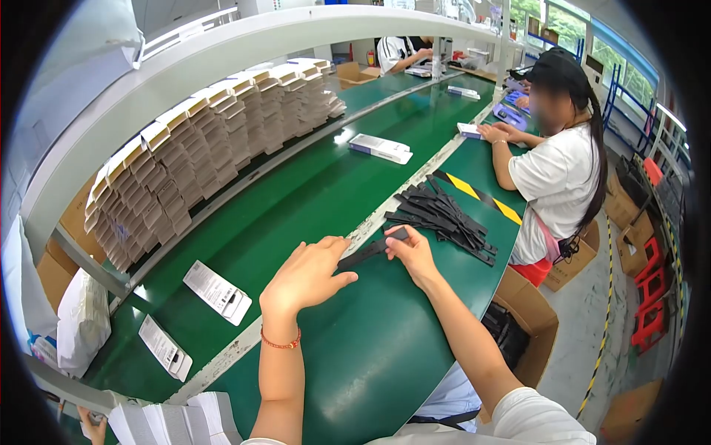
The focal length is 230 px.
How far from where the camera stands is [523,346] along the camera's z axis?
0.713 metres

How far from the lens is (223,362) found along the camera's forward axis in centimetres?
34.6

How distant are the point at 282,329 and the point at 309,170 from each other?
0.622 m

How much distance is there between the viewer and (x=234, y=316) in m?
0.414

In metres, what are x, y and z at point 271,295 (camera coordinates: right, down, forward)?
(-0.085, 0.072, 0.229)

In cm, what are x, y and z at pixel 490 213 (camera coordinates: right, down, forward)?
(37.5, -4.1, 52.2)

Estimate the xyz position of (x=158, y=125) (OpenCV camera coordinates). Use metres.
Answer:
(-0.579, -0.312, 0.450)

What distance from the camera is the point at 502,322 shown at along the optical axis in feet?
2.699

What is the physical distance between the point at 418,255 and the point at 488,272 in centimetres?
19.9

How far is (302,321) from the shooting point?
0.403 meters

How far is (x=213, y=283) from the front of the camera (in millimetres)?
437

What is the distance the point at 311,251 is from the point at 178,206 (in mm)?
583

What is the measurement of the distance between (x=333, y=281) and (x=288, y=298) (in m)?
0.060

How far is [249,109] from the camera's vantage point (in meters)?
0.615

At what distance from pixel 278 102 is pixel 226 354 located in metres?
0.770

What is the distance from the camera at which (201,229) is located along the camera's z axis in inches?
23.03

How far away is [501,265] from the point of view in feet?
1.409
